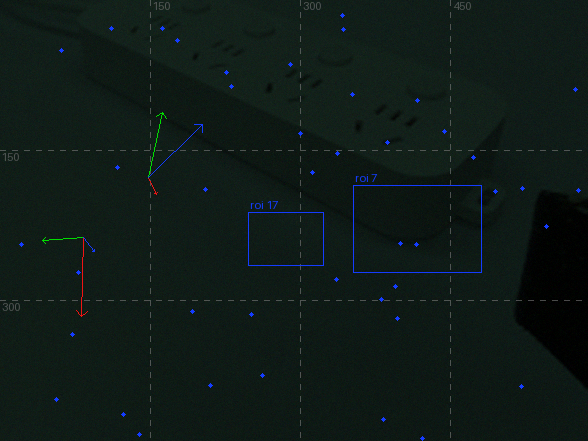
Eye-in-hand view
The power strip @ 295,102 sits 23.1 centimetres from the camera.
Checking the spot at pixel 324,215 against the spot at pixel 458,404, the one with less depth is the spot at pixel 458,404.
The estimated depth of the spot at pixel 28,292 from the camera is 19.2 centimetres.
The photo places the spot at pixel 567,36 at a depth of 34.5 centimetres.
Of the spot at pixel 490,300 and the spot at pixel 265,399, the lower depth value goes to the spot at pixel 265,399.
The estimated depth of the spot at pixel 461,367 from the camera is 18.8 centimetres.
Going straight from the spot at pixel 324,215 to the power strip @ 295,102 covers 4.6 centimetres.
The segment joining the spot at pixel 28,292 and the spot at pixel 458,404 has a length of 14.1 centimetres.
